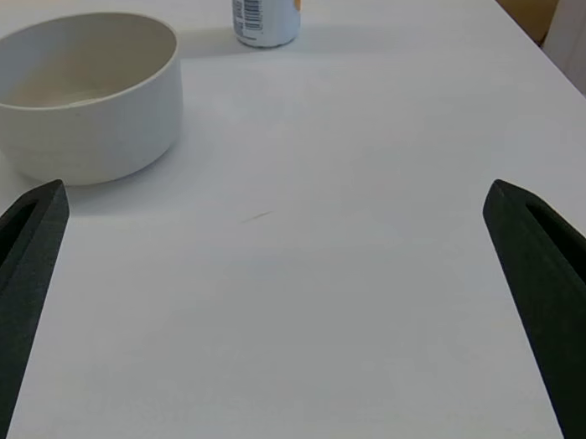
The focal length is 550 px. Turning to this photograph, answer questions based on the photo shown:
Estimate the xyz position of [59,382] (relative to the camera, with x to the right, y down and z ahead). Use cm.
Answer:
(-8.9, 6.2, 19.7)

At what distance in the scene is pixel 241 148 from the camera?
31.7 cm

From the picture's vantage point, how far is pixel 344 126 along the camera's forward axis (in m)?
0.337

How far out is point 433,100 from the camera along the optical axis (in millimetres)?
364

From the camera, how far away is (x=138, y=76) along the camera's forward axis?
13.17 inches

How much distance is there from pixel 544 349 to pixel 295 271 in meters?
0.146

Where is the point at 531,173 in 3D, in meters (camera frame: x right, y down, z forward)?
(0.125, -0.024, 0.305)

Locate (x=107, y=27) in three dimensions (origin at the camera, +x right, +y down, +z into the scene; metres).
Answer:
(-0.113, -0.117, 0.322)

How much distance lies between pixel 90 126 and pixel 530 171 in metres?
0.228

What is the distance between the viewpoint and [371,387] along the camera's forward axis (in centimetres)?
20.3

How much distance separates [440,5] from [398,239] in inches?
12.33

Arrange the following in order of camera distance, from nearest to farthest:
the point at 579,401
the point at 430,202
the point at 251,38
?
the point at 579,401, the point at 430,202, the point at 251,38

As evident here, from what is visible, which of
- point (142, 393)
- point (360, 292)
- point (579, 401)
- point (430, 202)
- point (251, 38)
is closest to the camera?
point (579, 401)

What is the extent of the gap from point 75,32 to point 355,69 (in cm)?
19.1

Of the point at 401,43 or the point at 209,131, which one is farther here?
the point at 401,43

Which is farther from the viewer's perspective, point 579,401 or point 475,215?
point 475,215

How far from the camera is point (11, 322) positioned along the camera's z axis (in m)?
0.088

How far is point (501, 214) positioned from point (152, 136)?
0.657ft

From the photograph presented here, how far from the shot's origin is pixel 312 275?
9.60 inches

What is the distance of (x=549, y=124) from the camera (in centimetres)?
34.5

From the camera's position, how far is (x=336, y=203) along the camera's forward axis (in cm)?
28.2

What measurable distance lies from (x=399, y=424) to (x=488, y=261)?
0.095 m
